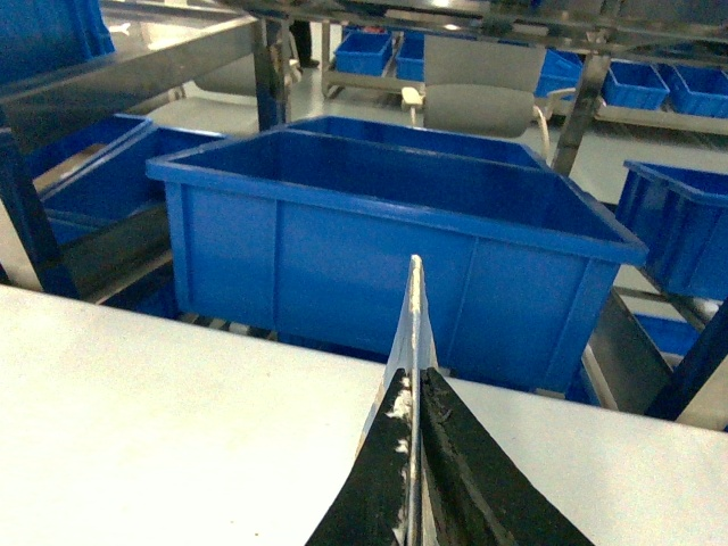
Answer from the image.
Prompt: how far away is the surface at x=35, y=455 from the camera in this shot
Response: 31.2 cm

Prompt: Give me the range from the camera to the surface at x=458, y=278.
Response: 43.0 cm

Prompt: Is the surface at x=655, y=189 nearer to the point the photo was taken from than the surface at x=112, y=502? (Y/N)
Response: N

